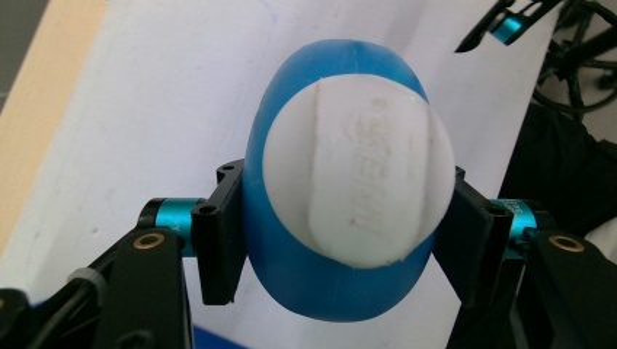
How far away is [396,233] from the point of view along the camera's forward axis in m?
0.066

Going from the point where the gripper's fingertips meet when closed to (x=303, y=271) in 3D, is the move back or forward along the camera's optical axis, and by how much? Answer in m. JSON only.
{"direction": "back", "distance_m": 0.030}

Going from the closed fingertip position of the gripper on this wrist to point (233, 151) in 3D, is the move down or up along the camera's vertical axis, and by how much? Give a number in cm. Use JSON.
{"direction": "up", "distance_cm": 3.3}

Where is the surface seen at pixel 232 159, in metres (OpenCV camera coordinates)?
(-0.088, -0.018, 0.362)

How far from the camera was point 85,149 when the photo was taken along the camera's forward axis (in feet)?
1.209

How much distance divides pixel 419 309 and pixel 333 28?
0.331 meters

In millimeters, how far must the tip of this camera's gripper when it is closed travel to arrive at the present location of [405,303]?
283

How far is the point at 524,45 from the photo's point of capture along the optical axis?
35.8cm

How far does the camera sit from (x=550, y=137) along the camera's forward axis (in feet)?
1.578

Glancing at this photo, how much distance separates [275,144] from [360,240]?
2.8cm

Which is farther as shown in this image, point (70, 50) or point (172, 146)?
point (70, 50)

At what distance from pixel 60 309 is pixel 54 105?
43.8 centimetres

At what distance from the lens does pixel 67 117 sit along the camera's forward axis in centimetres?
37.2

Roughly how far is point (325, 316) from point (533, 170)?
0.516 metres

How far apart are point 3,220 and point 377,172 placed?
0.490 m

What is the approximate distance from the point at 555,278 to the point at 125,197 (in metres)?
0.399

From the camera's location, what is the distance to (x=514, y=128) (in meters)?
0.353

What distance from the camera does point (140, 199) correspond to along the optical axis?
362 mm

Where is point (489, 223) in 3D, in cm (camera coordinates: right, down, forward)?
(4.3, 1.2, 7.5)

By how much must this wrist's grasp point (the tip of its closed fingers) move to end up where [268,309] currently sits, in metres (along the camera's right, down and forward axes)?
(-0.054, 0.141, 0.235)

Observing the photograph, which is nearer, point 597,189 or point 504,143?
point 504,143

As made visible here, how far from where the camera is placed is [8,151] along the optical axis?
385 millimetres

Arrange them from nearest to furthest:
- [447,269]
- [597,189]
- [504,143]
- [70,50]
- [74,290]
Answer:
1. [74,290]
2. [447,269]
3. [504,143]
4. [70,50]
5. [597,189]

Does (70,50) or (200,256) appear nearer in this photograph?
(200,256)

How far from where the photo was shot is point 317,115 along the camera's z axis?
0.068 meters

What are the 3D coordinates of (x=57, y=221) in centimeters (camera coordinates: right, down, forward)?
(-29.2, 5.5, 36.4)

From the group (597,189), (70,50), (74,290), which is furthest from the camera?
(597,189)
